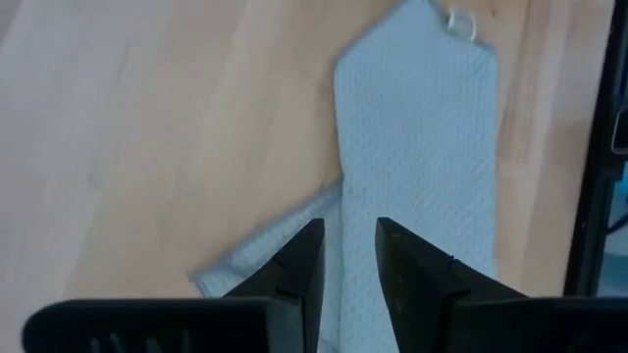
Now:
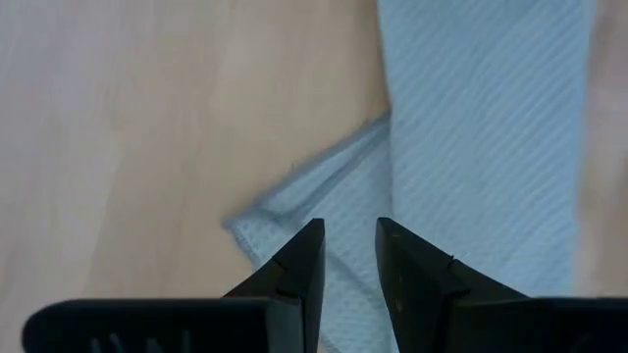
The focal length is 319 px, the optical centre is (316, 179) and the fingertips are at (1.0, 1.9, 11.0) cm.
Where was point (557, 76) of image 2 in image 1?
[475, 153]
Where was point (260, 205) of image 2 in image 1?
[225, 260]
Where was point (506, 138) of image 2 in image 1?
[437, 205]
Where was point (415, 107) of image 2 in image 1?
[363, 177]
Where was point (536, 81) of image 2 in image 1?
[459, 157]
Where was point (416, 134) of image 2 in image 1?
[363, 200]
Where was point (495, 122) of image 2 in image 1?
[427, 190]
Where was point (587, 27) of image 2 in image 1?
[495, 115]
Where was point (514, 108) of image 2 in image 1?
[442, 179]
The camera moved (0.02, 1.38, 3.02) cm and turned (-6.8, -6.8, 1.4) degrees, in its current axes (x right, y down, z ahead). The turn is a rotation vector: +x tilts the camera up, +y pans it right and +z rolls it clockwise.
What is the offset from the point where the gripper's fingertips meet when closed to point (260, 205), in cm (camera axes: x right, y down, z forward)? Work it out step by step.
In image 1: (225, 260)
Lens distortion: small
Corrected for the turn = (225, 260) rotated by (6.8, 6.8, -1.4) degrees = (268, 221)
Parallax in y = 221 − 205 = 16 px
Pixels from centre = 221 − 179 = 42 px
Depth = (focal length × move down − pixels from centre × move ahead) ÷ parallax = (319 × 1.38 − 42 × 3.02) ÷ 16 = (440.22 − 126.84) ÷ 16 = 313.38 ÷ 16 = 19.6 cm
Right of the camera = (x − centre x) × depth ÷ focal length = (260 − 316) × 19.6 ÷ 319 = -3.4 cm
Down from the camera = (y − centre y) × depth ÷ focal length = (205 − 179) × 19.6 ÷ 319 = 1.6 cm
Offset = (right, down, depth) − fingertips = (-3.4, 1.6, 19.6) − (1.0, 1.9, 11.0) = (-4.4, -0.3, 8.6) cm
If I closed now, would that point be between the fingertips? no
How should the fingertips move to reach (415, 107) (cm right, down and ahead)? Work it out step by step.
In image 1: (363, 177)
Lens distortion: small
Corrected for the turn = (363, 177) rotated by (6.8, 6.8, -1.4) degrees = (403, 137)
Parallax in y = 137 − 107 = 30 px
Pixels from centre = 137 − 179 = -42 px
Depth = (focal length × move down − pixels from centre × move ahead) ÷ parallax = (319 × 1.38 − (-42) × 3.02) ÷ 30 = (440.22 − (-126.84)) ÷ 30 = 567.06 ÷ 30 = 18.9 cm
Right of the camera = (x − centre x) × depth ÷ focal length = (415 − 316) × 18.9 ÷ 319 = 5.9 cm
Down from the camera = (y − centre y) × depth ÷ focal length = (107 − 179) × 18.9 ÷ 319 = -4.3 cm
Offset = (right, down, depth) − fingertips = (5.9, -4.3, 18.9) − (1.0, 1.9, 11.0) = (4.9, -6.2, 7.9) cm
If I closed now, would that point be between the fingertips? no
